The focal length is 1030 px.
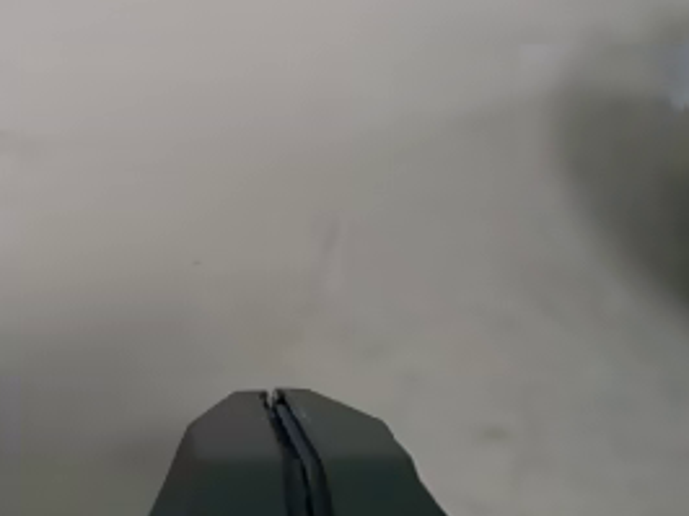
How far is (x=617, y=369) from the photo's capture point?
132 millimetres

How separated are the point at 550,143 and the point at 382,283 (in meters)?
0.040

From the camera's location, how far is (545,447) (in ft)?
0.401

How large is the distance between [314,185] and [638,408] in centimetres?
5.2

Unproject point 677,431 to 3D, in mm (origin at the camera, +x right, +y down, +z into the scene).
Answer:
(39, 21, 128)

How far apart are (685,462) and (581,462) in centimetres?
1.3

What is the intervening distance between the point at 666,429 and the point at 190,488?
2.93 inches

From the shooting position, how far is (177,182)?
14.2cm

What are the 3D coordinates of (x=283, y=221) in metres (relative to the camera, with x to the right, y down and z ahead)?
(-0.008, -0.005, 0.139)

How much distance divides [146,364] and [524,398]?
0.045 m

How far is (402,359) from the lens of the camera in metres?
0.126

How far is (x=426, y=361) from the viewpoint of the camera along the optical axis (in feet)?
0.413

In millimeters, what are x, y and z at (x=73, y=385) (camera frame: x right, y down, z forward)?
(-32, 15, 118)

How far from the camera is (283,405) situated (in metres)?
0.088

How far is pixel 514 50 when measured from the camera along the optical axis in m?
0.172

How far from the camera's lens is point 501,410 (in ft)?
0.405

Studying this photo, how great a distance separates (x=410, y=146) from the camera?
153 millimetres
